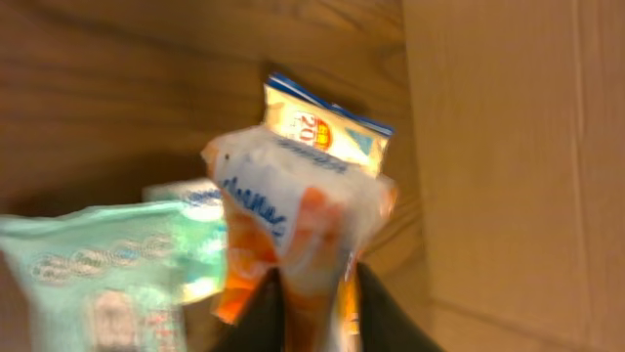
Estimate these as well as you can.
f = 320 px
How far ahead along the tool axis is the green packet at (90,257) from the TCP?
6 centimetres
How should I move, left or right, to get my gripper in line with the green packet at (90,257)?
left
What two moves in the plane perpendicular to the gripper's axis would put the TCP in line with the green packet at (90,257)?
11 centimetres to the left and 3 centimetres down
